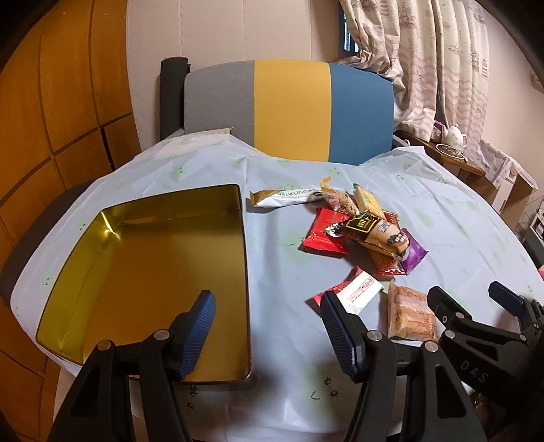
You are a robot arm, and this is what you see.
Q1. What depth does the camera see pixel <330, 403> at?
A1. 5 inches

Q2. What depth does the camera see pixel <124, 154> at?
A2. 42 inches

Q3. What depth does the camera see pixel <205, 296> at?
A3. 4 inches

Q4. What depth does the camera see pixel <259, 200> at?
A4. 13 inches

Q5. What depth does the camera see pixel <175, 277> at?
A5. 9 inches

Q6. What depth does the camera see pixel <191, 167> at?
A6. 18 inches

